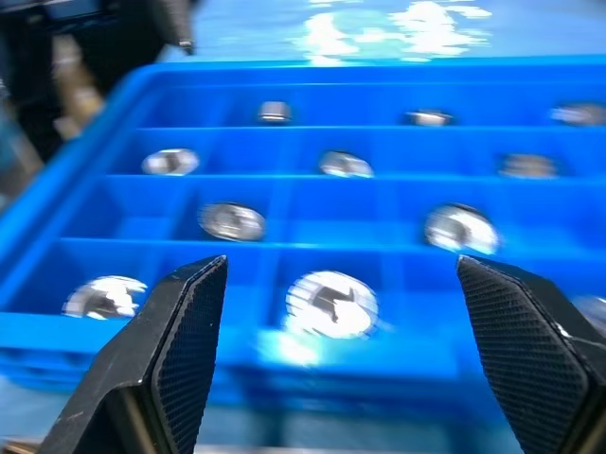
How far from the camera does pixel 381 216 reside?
208 mm

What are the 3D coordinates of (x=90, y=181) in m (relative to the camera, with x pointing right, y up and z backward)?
(-0.114, 0.026, -0.203)

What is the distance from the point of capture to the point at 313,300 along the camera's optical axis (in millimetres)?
164

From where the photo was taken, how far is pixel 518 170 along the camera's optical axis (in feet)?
0.67

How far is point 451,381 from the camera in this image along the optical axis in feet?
0.37

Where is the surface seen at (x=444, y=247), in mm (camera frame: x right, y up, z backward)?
(71, -9, -181)

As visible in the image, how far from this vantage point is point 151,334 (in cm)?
6.5

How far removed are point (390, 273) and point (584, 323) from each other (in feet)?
0.35

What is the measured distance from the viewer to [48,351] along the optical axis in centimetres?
12.1

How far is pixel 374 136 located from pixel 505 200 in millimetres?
82

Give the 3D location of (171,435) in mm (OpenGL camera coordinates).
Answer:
(-22, -35, -63)

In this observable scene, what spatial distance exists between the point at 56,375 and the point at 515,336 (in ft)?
0.50

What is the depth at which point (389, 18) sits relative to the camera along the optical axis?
0.46 meters

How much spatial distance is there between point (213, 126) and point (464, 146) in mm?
171

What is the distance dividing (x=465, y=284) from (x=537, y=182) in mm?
130

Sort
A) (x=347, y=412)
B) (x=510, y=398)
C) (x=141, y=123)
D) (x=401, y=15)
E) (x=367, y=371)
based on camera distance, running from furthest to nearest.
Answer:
1. (x=401, y=15)
2. (x=141, y=123)
3. (x=347, y=412)
4. (x=367, y=371)
5. (x=510, y=398)

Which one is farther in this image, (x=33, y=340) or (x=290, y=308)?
(x=290, y=308)

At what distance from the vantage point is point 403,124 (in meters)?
0.26

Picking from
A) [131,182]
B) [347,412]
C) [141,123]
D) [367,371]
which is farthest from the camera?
[141,123]

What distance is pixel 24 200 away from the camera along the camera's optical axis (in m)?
0.17

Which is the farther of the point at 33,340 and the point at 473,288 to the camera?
the point at 33,340

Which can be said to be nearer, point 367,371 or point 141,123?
point 367,371
